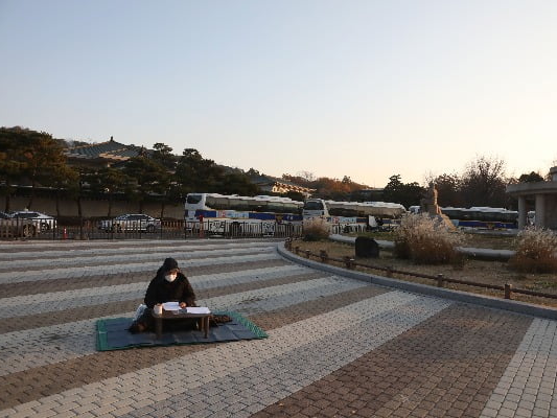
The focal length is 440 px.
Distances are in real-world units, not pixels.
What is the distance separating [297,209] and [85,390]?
3097cm

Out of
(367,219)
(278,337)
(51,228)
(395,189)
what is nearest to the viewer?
(278,337)

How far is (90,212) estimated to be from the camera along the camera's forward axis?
124ft

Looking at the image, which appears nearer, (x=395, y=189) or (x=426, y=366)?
(x=426, y=366)

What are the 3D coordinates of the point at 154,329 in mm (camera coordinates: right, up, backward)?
(-1737, -1688, -6212)

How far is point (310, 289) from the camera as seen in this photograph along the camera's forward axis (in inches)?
402

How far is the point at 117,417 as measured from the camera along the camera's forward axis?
12.4 feet

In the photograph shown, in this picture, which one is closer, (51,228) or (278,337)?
(278,337)

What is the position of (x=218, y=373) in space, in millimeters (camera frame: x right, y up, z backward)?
(-650, -1800, -4842)

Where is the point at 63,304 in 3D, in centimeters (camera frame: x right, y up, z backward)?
(-390, -174, -810)

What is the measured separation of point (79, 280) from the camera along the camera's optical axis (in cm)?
1066

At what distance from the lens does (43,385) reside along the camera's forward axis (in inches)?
173

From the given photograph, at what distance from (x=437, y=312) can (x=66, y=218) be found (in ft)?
107

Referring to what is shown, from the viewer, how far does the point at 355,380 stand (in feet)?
15.5

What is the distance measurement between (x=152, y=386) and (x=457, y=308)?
6243 mm

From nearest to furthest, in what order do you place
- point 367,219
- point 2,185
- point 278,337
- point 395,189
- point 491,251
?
point 278,337 → point 491,251 → point 2,185 → point 367,219 → point 395,189

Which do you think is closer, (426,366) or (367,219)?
(426,366)

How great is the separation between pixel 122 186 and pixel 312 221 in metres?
19.2

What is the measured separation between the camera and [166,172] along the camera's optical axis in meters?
38.1

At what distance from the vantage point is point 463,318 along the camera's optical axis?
7732mm

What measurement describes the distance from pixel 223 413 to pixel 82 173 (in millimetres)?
35529

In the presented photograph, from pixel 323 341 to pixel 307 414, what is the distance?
2273mm

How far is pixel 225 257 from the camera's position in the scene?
16.1 m
